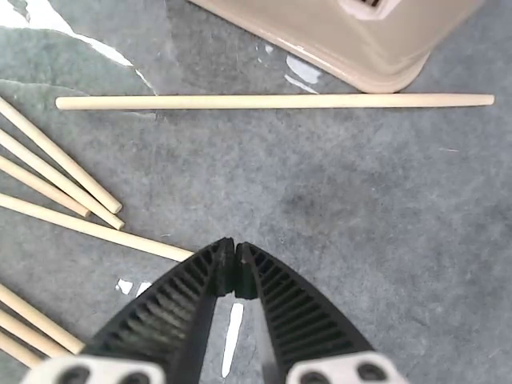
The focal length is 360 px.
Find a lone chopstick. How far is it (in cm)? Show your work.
Position in the image: (272, 101)
Endpoints: (55, 103), (493, 99)
Size in pixels = √((493 - 55)² + (103 - 99)²) = 438 px
True size ≈ 19.9 cm
Distance from the camera = focal length · true size / size in pixels = 360 · 19.9 / 438 = 16.4 cm
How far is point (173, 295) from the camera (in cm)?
9.6
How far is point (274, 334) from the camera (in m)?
0.086
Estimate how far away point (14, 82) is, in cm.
18.1
